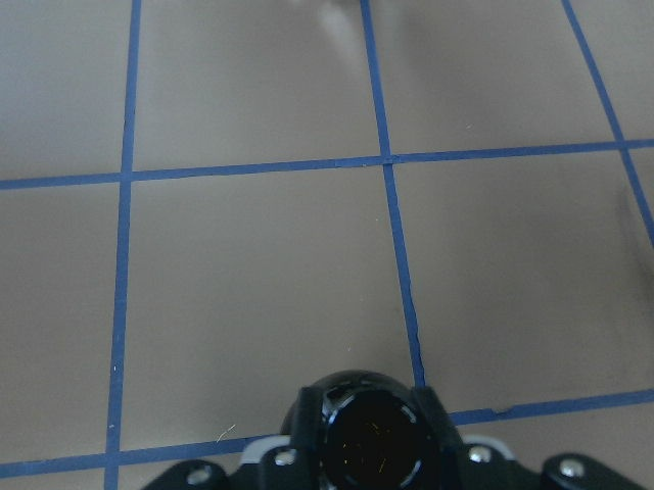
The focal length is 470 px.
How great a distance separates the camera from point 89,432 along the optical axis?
0.359 meters

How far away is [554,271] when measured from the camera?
0.426 meters

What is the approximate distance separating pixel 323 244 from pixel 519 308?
180mm

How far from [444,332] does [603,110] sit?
299mm

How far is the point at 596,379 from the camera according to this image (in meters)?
0.394

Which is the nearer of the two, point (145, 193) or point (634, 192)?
point (145, 193)

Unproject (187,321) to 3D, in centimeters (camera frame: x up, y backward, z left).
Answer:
(-6.4, -39.3, 12.0)

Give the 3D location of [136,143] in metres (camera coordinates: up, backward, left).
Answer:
(0.096, -0.449, 0.185)

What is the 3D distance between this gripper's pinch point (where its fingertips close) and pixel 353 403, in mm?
13

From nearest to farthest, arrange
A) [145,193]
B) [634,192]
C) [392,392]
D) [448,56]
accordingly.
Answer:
1. [392,392]
2. [145,193]
3. [634,192]
4. [448,56]

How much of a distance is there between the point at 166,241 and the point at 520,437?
0.337 metres

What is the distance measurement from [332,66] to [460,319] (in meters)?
0.286

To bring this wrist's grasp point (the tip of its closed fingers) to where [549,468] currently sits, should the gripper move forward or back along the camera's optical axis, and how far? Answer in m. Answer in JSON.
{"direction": "back", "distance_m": 0.054}

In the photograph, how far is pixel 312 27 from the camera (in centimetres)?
51.0

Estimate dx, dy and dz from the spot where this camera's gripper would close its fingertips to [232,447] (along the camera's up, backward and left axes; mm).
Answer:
(-97, -200, 87)

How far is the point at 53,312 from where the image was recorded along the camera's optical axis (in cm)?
38.9

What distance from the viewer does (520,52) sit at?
1.681 feet

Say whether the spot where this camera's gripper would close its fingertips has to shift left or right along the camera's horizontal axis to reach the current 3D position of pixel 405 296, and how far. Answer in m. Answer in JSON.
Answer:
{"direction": "right", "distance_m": 0.052}

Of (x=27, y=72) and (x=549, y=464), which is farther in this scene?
(x=27, y=72)

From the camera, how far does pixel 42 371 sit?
1.223 feet

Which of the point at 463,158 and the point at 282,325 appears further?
the point at 463,158

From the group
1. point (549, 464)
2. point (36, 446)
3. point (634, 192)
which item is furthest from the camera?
point (634, 192)

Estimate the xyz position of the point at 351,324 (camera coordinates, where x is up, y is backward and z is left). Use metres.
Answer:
(-0.068, -0.399, -0.016)

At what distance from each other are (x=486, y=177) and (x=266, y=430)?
30.4 cm

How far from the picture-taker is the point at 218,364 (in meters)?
0.382

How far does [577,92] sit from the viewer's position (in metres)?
0.498

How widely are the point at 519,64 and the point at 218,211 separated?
354 mm
